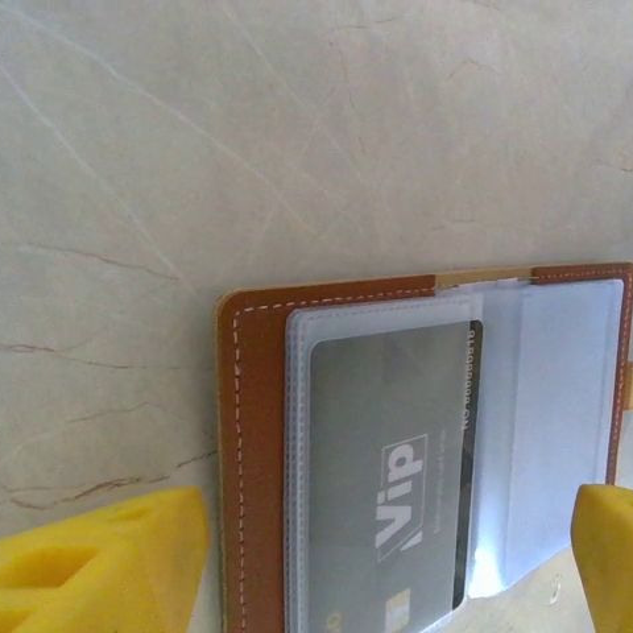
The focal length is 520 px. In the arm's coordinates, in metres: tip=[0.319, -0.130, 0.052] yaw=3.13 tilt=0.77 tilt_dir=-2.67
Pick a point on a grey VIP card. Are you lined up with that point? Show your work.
Grey VIP card: pixel (385, 488)
Where the gripper would land if it went straight down: (316, 473)
Error right in the image ~ 0.019 m
Error up in the image ~ -0.009 m
Image right, in the arm's axes = (cos(yaw), sin(yaw)) = (cos(3.13), sin(3.13)) = (-1.000, 0.012)
Image up, in the arm's axes = (-sin(yaw), cos(yaw)) = (-0.012, -1.000)
Move = error right * image right + error up * image up = 0.019 * (-1.000, 0.012) + (-0.009) * (-0.012, -1.000) = (-0.019, 0.009) m
New position = tip + move = (0.319, -0.130) + (-0.019, 0.009) = (0.300, -0.121) m
Distance to move = sqrt((-0.019)**2 + 0.009**2) = 0.021 m
Lined up (within 0.02 m)? 0.021 >= 0.02, so no
